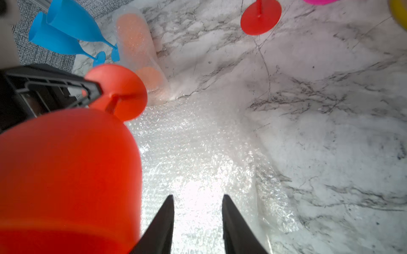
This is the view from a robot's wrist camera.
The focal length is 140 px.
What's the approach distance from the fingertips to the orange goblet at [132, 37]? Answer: ~330 mm
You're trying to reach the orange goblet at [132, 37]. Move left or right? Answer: Left
